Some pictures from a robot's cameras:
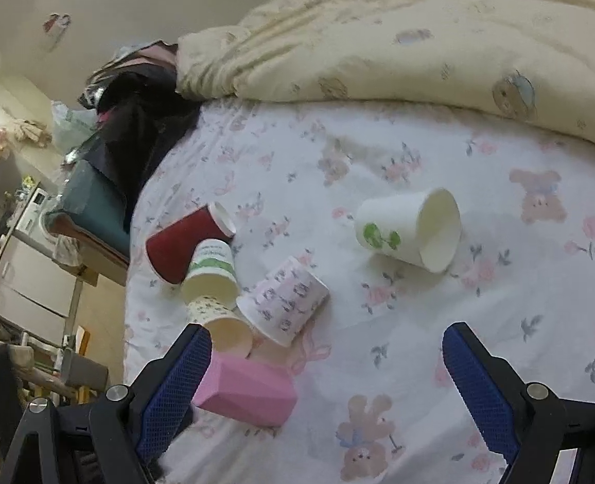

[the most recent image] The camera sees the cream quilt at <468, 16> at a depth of 30.9 centimetres.
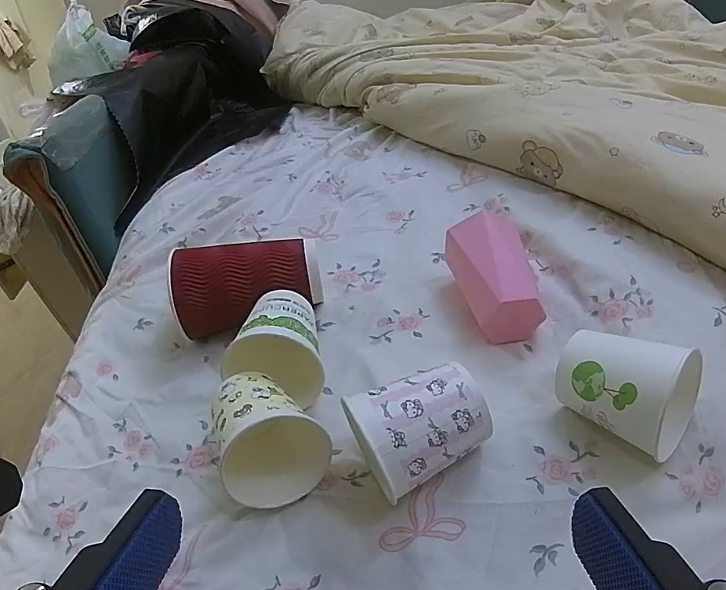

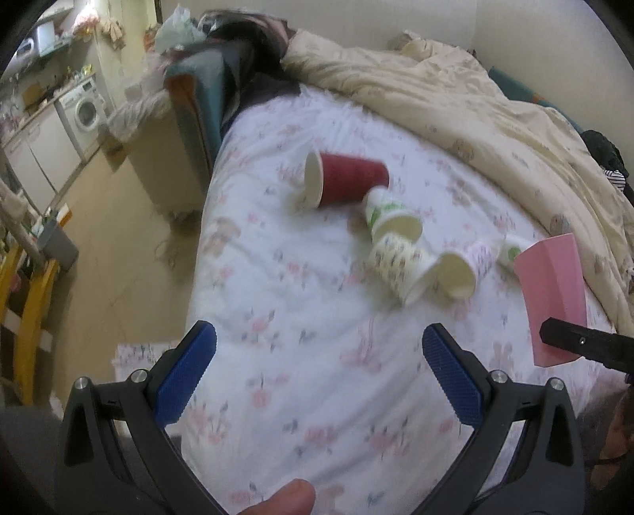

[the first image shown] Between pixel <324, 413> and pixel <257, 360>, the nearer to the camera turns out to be pixel <324, 413>.
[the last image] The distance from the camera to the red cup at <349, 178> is 33.7 centimetres.
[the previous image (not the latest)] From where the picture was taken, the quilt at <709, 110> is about 44.9 centimetres away.
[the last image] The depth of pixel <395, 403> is 21.7 centimetres.
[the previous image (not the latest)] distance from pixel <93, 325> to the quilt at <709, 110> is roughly 75.7 centimetres
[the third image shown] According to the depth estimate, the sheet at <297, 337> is 25.7 centimetres from the camera.
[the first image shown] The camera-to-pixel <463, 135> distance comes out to 30.2 centimetres.
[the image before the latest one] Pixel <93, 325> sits 46.3 centimetres from the camera.
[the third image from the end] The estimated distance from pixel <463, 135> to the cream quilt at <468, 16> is 20.3 centimetres.
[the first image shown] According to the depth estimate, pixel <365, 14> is 51.4 centimetres from the camera.
